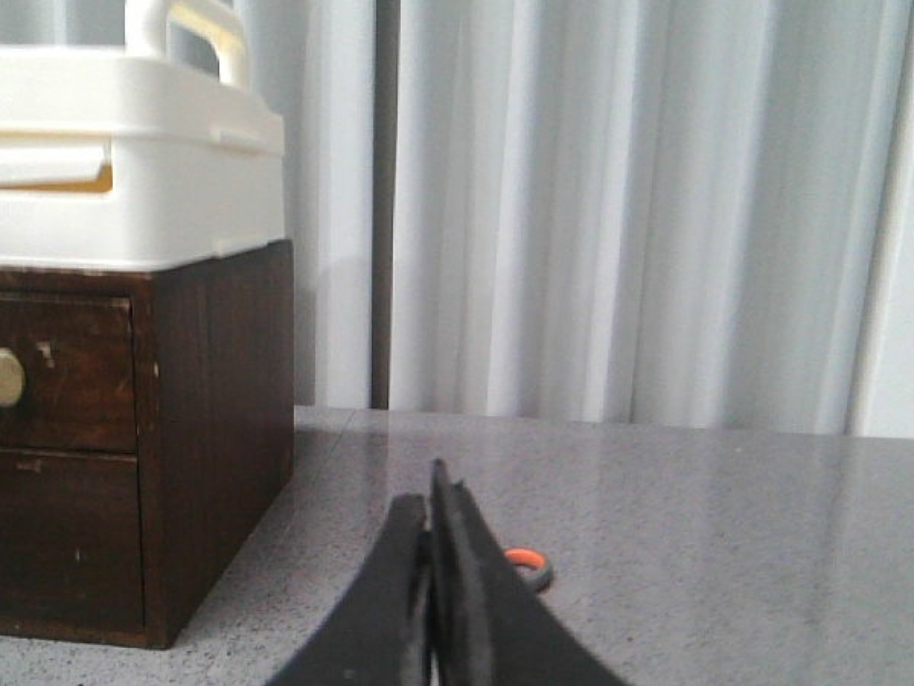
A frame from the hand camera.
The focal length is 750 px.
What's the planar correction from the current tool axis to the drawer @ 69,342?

It's 0.184 meters left and 0.063 meters down in the gripper's frame.

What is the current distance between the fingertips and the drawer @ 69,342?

Something like 0.326 meters.

